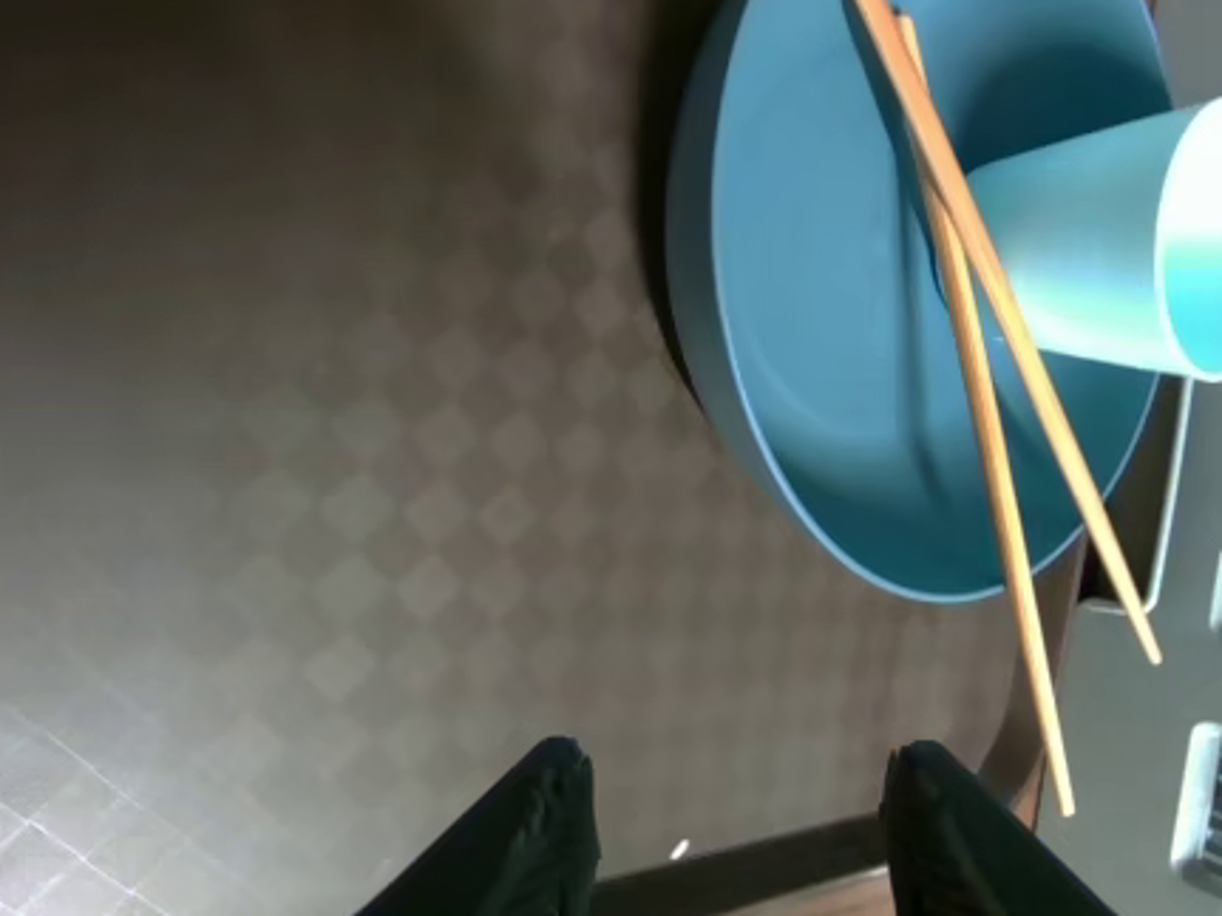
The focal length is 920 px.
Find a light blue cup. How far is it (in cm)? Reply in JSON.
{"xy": [1135, 211], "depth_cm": 23.2}
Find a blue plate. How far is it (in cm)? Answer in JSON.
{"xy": [806, 296], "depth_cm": 26.9}
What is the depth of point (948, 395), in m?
0.31
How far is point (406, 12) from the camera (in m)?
0.19
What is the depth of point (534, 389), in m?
0.22
